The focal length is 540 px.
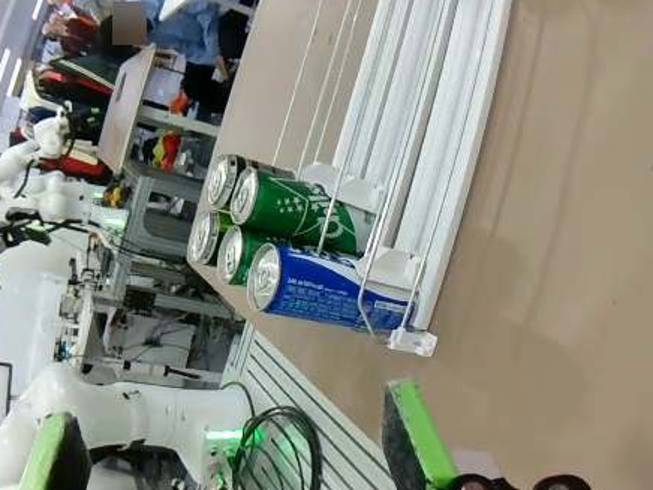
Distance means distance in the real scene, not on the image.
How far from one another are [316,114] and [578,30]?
38.7 centimetres

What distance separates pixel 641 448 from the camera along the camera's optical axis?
0.868 feet

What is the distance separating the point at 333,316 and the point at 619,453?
0.230 meters

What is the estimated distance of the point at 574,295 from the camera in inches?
13.17

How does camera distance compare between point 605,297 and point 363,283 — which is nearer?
point 605,297

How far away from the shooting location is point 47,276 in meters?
2.785

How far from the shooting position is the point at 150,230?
2655 millimetres

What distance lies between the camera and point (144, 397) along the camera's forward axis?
863 mm

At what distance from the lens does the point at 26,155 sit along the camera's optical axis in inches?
89.87

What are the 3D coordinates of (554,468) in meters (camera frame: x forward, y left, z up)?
(0.311, -0.150, -0.141)

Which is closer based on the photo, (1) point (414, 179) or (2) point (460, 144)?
(2) point (460, 144)

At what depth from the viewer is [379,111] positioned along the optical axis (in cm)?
56.4

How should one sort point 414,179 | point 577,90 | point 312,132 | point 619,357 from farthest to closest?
1. point 312,132
2. point 414,179
3. point 577,90
4. point 619,357

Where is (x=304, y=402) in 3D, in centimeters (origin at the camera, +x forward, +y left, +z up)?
(84.7, 3.2, -25.1)

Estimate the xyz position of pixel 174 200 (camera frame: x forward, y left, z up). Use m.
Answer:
(3.090, 0.884, 0.267)

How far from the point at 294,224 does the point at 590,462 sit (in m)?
0.306

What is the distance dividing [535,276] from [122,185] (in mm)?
2772

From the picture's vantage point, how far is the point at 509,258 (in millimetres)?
389

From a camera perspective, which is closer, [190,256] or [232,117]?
[190,256]

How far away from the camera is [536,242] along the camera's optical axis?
370 millimetres

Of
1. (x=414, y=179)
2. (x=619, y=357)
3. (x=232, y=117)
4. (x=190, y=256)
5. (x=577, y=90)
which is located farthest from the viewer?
(x=232, y=117)

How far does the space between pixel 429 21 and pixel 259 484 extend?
2.535ft

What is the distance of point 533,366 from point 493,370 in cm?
3.7
